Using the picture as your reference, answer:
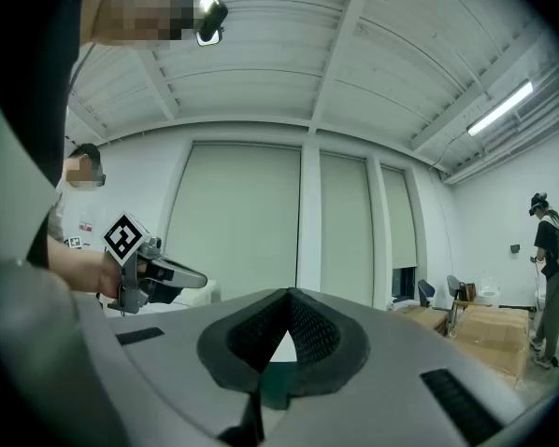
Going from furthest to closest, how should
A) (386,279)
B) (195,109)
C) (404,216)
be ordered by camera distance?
(404,216) > (195,109) > (386,279)

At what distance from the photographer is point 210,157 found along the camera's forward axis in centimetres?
179.4

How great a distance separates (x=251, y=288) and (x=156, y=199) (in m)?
1.582

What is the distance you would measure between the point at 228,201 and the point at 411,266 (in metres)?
2.750

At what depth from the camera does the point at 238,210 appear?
5.383ft

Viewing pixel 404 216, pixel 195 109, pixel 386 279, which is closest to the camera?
pixel 386 279

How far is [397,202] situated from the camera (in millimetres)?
1801

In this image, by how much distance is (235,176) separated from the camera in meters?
1.738

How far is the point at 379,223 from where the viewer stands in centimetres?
158.8

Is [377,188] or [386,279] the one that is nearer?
[386,279]

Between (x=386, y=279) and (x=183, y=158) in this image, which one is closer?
(x=386, y=279)

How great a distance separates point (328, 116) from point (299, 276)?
204.8 cm

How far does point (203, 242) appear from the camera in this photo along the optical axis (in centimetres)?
153.5

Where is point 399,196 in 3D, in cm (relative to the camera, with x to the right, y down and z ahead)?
(194.0, -44.0, 183.1)

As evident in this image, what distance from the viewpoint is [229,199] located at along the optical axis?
1666mm

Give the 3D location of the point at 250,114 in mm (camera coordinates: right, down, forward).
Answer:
(-385, -1414, 1552)

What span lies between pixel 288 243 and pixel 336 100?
1.875 m

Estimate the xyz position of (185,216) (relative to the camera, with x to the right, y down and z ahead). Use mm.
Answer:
(-1166, -79, 1590)

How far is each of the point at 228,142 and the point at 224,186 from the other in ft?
2.369

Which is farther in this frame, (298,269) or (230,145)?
(230,145)

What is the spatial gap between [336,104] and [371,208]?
1.479 metres

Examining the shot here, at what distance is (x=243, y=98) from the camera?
4.713ft

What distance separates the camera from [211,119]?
5.227 feet
